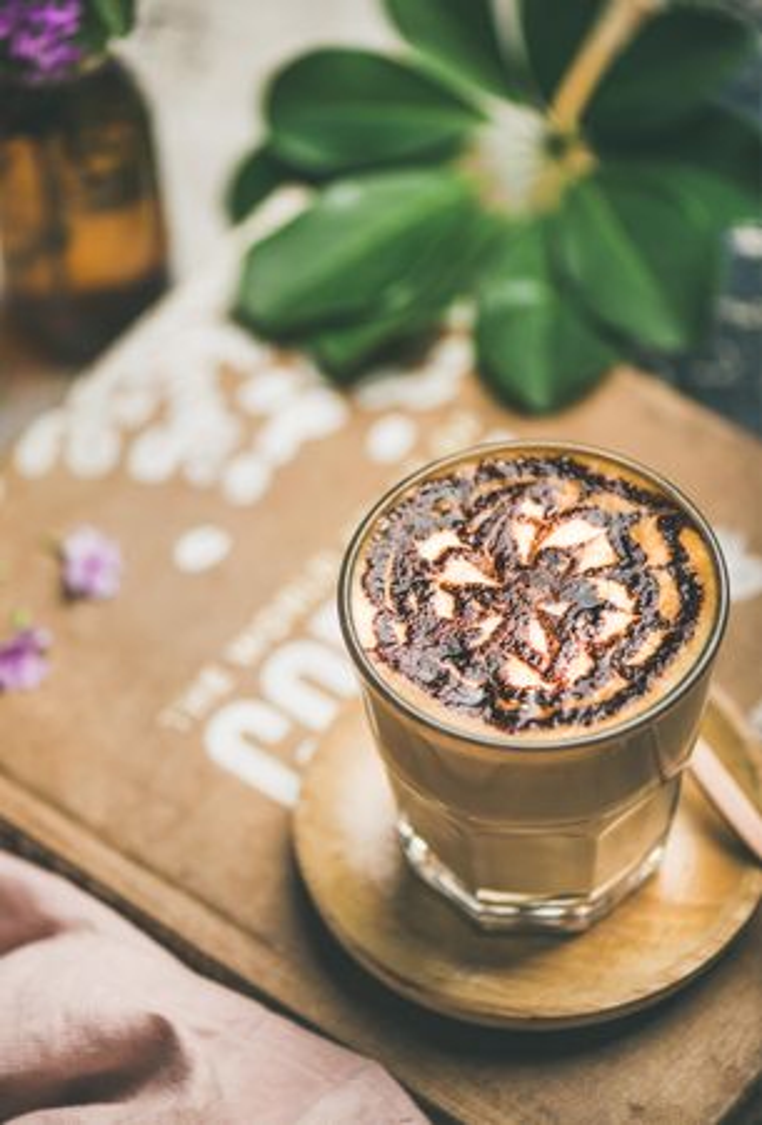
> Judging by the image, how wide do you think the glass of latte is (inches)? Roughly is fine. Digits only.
3
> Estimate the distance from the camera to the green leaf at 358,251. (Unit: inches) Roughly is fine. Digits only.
28
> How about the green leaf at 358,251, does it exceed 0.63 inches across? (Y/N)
Y
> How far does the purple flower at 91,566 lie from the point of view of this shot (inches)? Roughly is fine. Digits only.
26
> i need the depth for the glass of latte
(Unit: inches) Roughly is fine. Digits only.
21
